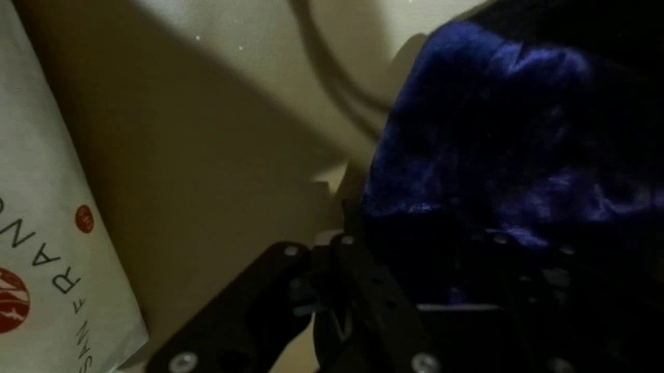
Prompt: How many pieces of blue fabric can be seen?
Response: There is one piece of blue fabric.

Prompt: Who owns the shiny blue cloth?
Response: The photo can't show who owns the cloth.

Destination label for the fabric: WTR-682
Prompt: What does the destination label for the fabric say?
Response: WTR-682

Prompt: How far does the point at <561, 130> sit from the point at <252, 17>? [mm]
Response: 140

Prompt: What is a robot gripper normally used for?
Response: It is normally used for grasping and moving objects.

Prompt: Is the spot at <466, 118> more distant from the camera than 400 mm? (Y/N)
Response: N.

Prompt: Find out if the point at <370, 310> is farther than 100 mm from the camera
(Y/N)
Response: N.

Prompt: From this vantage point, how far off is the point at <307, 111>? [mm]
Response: 191

